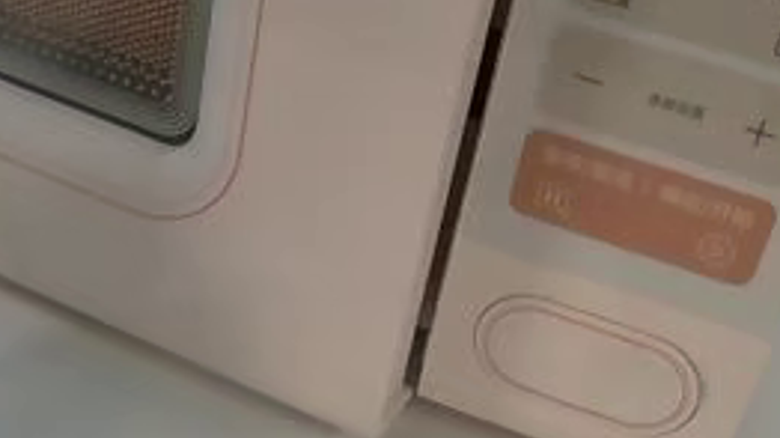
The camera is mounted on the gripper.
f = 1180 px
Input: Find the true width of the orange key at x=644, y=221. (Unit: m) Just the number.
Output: 0.021
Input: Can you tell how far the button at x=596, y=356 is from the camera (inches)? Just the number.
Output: 11.5
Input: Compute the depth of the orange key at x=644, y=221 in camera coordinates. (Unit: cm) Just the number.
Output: 27.3
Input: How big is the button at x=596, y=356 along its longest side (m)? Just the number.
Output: 0.057
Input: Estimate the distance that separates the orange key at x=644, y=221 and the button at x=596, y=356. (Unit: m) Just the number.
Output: 0.039
